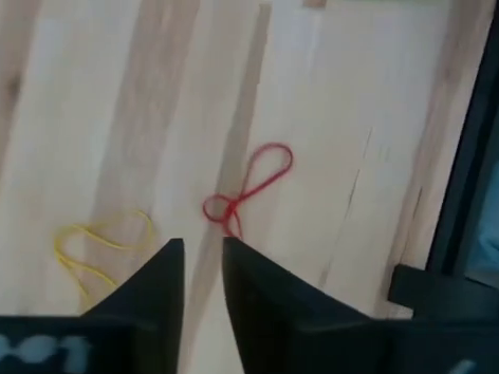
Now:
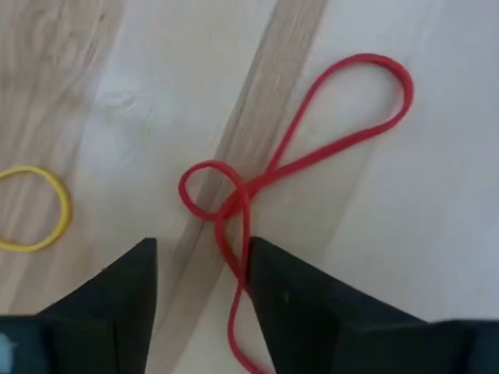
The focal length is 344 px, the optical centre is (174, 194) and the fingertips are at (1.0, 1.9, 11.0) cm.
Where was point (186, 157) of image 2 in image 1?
[203, 195]
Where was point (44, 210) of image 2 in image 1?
[140, 229]
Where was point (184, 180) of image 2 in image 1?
[204, 205]
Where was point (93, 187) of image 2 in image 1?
[162, 214]
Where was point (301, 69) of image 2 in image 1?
[246, 149]
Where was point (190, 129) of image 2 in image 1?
[201, 179]
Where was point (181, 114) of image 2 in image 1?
[196, 173]
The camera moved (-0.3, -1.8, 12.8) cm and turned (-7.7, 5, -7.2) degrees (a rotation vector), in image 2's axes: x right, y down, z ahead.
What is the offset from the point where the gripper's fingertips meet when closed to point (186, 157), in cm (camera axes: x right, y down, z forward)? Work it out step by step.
Match in image 1: (203, 195)
Lens distortion: small, but the parallax is too slight for a reliable depth
Depth ≈ 10.3 cm
Right of the camera = (x - centre x) × depth / focal length = (186 - 174) × 10.3 / 344 = 0.4 cm
Down from the camera = (y - centre y) × depth / focal length = (157 - 194) × 10.3 / 344 = -1.1 cm
From the fingertips = (right, down, depth) - fingertips = (0.4, -1.1, 10.3) - (1.0, 1.9, 11.0) = (-0.6, -3.0, -0.7) cm
Between the fingers? no
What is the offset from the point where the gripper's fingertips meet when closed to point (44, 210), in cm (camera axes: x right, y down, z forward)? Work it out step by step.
Match in image 1: (140, 229)
Lens distortion: small
Corrected for the turn = (140, 229) rotated by (7.7, -5, 7.2) degrees = (108, 176)
Disparity in x = 108 - 44 = 64 px
Pixels from centre = 108 - 174 = -66 px
Depth = (focal length × move right - pixels from centre × move ahead) / disparity = (344 × (-0.3) - (-66) × 12.8) / 64 = (-103.2 - (-844.8)) / 64 = 741.6 / 64 = 11.6 cm
Right of the camera = (x - centre x) × depth / focal length = (44 - 174) × 11.6 / 344 = -4.4 cm
Down from the camera = (y - centre y) × depth / focal length = (210 - 194) × 11.6 / 344 = 0.5 cm
From the fingertips = (right, down, depth) - fingertips = (-4.4, 0.5, 11.6) - (1.0, 1.9, 11.0) = (-5.4, -1.4, 0.6) cm
Between the fingers? no
